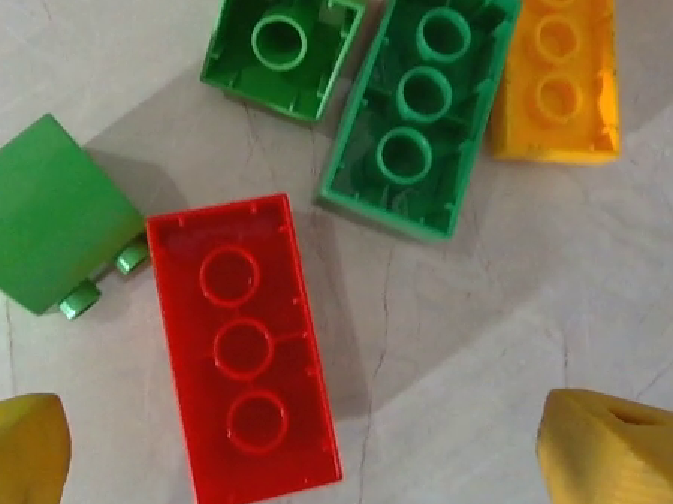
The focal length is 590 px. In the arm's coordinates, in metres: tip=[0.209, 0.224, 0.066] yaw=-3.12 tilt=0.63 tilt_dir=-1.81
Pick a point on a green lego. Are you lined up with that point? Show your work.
Green lego: at (293, 5)
Where the gripper would land, going straight down: (274, 390)
Error right in the picture ≈ 0.005 m
Error up in the picture ≈ 0.088 m
Picture right, in the arm's axes = (cos(yaw), sin(yaw)) = (cos(-3.12), sin(-3.12)) = (-1.000, -0.022)
Picture up, in the arm's axes = (-sin(yaw), cos(yaw)) = (0.022, -1.000)
Move = error right × picture right + error up × picture up = 0.005 × (-1.000, -0.022) + 0.088 × (0.022, -1.000) = (-0.003, -0.088) m
New position = tip + move = (0.209, 0.224) + (-0.003, -0.088) = (0.206, 0.136) m
Distance to move = √((-0.003)² + (-0.088)²) = 0.088 m
Lined up (within 0.02 m)? 0.088 ≥ 0.02, so no
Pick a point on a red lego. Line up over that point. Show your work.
Red lego: at (234, 301)
Where the gripper would land, going straight down: (274, 390)
Error right in the picture ≈ -0.009 m
Error up in the picture ≈ 0.019 m
Picture right, in the arm's axes = (cos(yaw), sin(yaw)) = (cos(-3.12), sin(-3.12)) = (-1.000, -0.022)
Picture up, in the arm's axes = (-sin(yaw), cos(yaw)) = (0.022, -1.000)
Move = error right × picture right + error up × picture up = -0.009 × (-1.000, -0.022) + 0.019 × (0.022, -1.000) = (0.009, -0.019) m
New position = tip + move = (0.209, 0.224) + (0.009, -0.019) = (0.218, 0.205) m
Distance to move = √(0.009² + (-0.019)²) = 0.021 m
Already lined up (within 0.02 m)? 0.021 ≥ 0.02, so no
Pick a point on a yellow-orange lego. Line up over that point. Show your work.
Yellow-orange lego: at (557, 99)
Where the gripper would land, going straight down: (274, 390)
Error right in the picture ≈ 0.077 m
Error up in the picture ≈ 0.071 m
Picture right, in the arm's axes = (cos(yaw), sin(yaw)) = (cos(-3.12), sin(-3.12)) = (-1.000, -0.022)
Picture up, in the arm's axes = (-sin(yaw), cos(yaw)) = (0.022, -1.000)
Move = error right × picture right + error up × picture up = 0.077 × (-1.000, -0.022) + 0.071 × (0.022, -1.000) = (-0.075, -0.073) m
New position = tip + move = (0.209, 0.224) + (-0.075, -0.073) = (0.134, 0.151) m
Distance to move = √((-0.075)² + (-0.073)²) = 0.105 m
Already lined up (within 0.02 m)? 0.105 ≥ 0.02, so no
